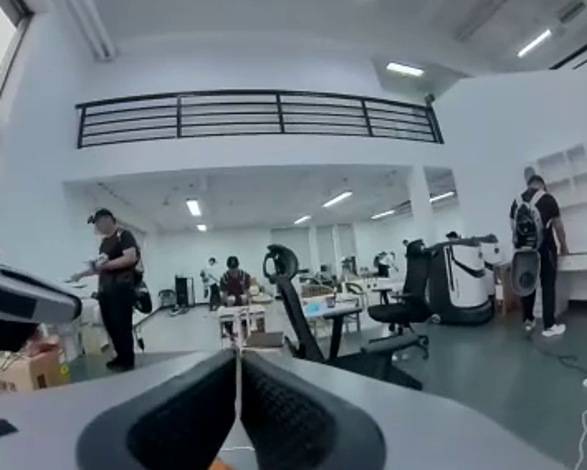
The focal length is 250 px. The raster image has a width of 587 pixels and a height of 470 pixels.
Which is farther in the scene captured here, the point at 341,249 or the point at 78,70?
the point at 341,249

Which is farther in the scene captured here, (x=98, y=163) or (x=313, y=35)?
(x=313, y=35)

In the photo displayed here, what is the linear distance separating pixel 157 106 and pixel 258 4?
9.078 ft

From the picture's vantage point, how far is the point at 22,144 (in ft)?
5.136

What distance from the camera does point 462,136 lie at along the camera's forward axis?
3897 millimetres

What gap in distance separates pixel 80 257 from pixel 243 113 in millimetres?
3289

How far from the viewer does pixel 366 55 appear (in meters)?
4.467

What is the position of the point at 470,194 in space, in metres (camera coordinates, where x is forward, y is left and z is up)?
(3.879, -2.983, 0.646)

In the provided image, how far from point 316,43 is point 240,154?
2899 millimetres

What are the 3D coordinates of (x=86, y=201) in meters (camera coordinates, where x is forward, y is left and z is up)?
(3.078, 3.232, 0.537)

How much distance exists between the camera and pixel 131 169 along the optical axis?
273.9 cm

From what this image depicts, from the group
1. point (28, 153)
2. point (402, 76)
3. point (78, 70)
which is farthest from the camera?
point (402, 76)

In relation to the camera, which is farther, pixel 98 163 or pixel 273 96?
pixel 273 96

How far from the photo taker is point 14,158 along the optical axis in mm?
1454

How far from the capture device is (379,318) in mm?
2437

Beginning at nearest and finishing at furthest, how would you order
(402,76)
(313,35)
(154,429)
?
(154,429), (313,35), (402,76)

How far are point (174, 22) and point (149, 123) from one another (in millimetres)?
1990

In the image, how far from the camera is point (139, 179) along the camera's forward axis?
2.954 m

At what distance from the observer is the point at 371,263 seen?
7882 mm

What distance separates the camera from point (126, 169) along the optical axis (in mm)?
2718

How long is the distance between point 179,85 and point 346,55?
3.246m

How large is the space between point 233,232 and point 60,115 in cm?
542.4

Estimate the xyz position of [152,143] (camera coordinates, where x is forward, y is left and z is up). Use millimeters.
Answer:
(2854, 1839, 1244)
